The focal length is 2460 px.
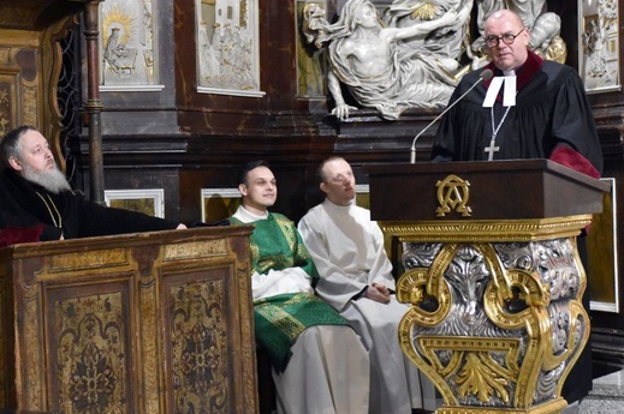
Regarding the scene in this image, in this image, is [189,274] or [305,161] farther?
[305,161]

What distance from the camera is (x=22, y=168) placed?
1142 cm

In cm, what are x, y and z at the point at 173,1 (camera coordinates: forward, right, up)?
(1390, -78, 116)

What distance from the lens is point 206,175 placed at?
14091 mm

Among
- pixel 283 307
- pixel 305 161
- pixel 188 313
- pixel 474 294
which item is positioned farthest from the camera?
pixel 305 161

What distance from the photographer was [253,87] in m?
14.8

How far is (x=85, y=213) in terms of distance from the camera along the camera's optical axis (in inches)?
463

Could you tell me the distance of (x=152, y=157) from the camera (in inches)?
537

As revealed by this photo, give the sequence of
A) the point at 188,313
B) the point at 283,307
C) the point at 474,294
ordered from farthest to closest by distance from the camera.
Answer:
the point at 283,307, the point at 188,313, the point at 474,294

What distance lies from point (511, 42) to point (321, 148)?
16.0 feet

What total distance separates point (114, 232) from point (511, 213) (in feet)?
12.5

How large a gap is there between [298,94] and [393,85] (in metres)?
0.59

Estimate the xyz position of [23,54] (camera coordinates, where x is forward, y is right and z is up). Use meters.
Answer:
(12.51, -1.47, 0.78)

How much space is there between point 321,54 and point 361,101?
0.39m

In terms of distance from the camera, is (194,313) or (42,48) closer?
(194,313)

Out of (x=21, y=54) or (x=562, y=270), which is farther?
(x=21, y=54)

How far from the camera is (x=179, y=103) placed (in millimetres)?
13845

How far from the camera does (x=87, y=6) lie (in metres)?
12.3

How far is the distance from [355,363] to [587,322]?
3584 millimetres

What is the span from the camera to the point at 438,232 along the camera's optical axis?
840 cm

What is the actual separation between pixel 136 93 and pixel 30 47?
4.17ft

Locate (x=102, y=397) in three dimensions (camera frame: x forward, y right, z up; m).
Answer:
(9.36, -0.80, -0.73)

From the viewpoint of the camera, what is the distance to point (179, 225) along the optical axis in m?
11.1
